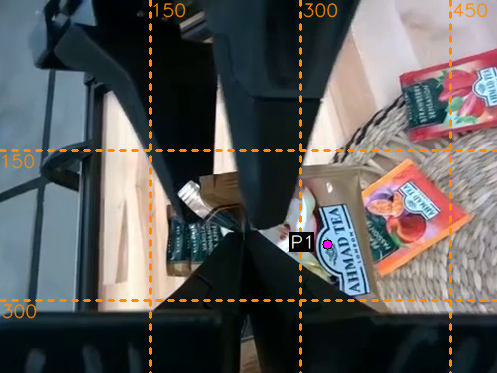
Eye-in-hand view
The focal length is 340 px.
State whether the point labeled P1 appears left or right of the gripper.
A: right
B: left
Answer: A
